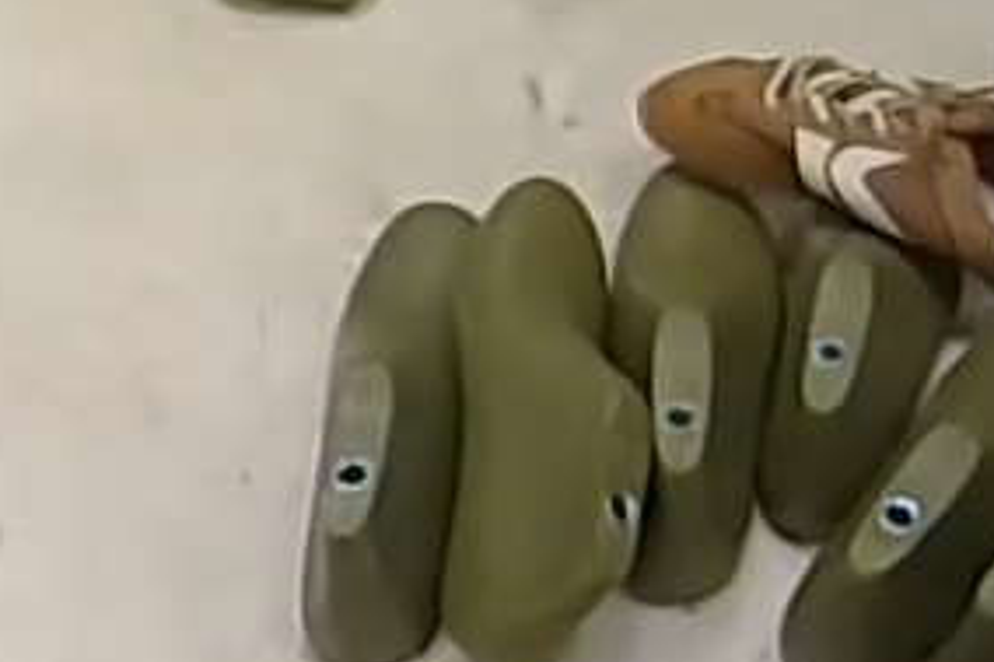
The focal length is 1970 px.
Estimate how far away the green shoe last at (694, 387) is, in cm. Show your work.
Opposite edges: (694, 178), (694, 604)
Actual size ~ 18.6 cm
Apparent size = 604 - 178 = 426 px
Depth = focal length * actual size / apparent size = 1970 * 18.6 / 426 = 86.0 cm
